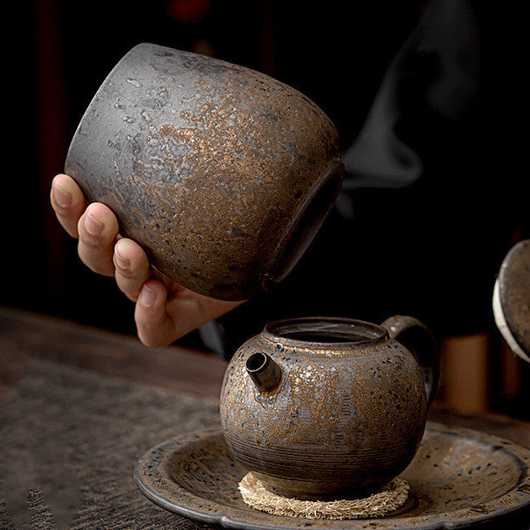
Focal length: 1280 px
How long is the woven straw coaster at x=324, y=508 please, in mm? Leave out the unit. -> 79
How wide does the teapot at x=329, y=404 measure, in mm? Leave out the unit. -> 109
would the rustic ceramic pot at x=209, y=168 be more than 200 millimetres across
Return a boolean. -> false
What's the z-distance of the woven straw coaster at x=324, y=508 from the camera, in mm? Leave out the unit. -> 627
